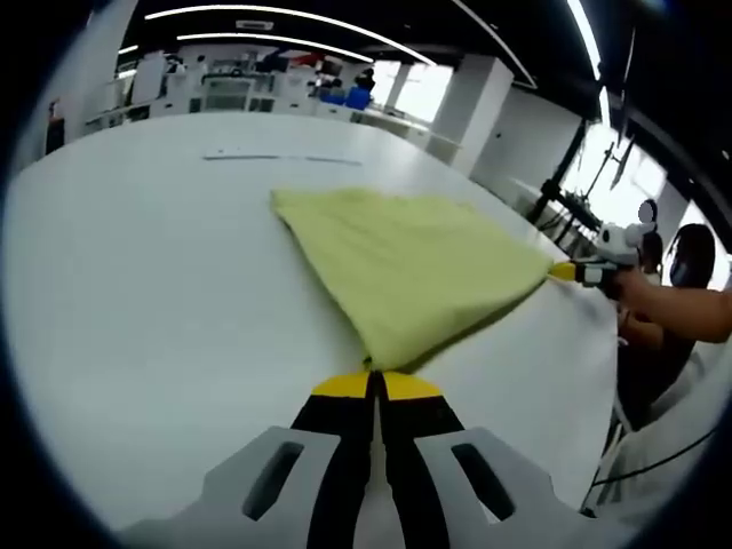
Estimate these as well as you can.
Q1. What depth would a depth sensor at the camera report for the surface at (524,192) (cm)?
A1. The surface at (524,192) sits 171.0 cm from the camera.

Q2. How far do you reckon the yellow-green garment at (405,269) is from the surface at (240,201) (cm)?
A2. From the yellow-green garment at (405,269) to the surface at (240,201) it is 18.0 cm.

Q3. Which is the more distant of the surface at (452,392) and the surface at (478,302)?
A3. For the surface at (452,392) versus the surface at (478,302), the deeper object is the surface at (478,302).

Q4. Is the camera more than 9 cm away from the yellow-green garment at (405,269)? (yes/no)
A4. yes

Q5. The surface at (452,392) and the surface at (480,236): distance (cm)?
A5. The 3D distance between the surface at (452,392) and the surface at (480,236) comes to 25.3 cm.

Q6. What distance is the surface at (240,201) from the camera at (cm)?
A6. The image puts the surface at (240,201) at a depth of 21.8 cm.

